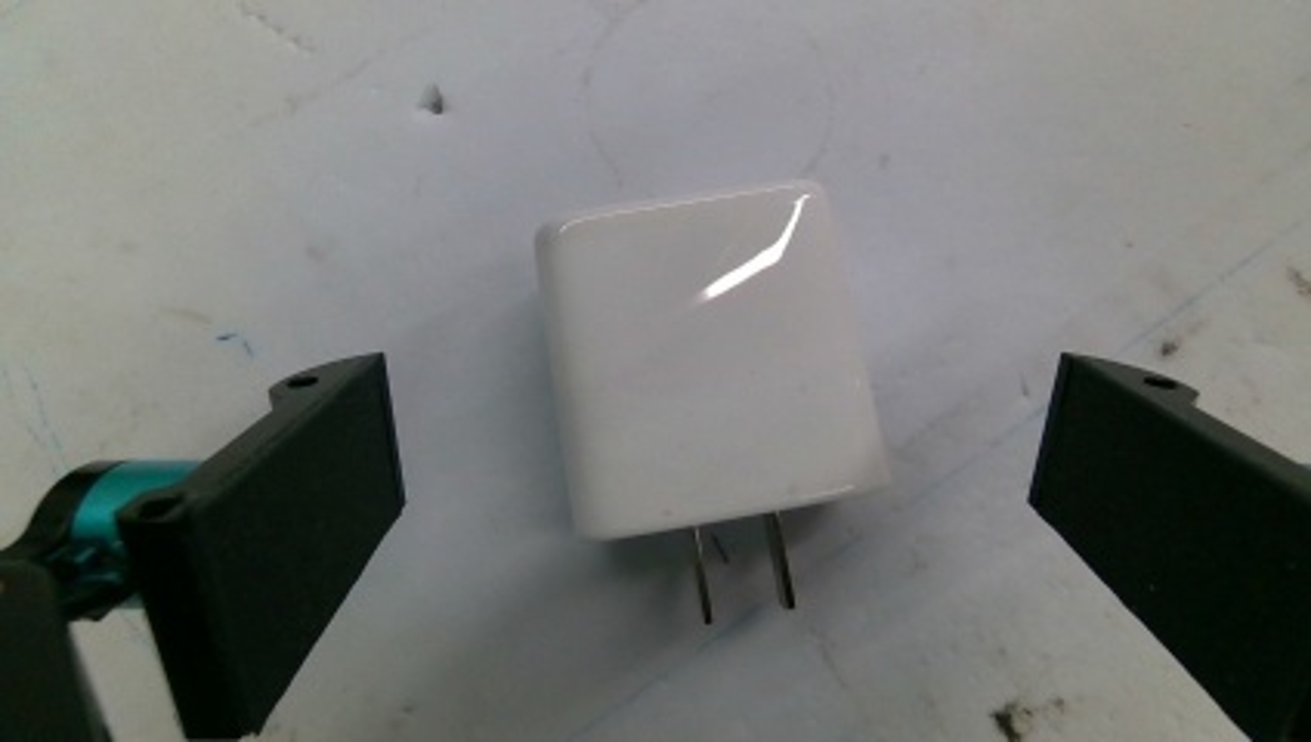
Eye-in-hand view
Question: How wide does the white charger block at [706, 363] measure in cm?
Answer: 4.3 centimetres

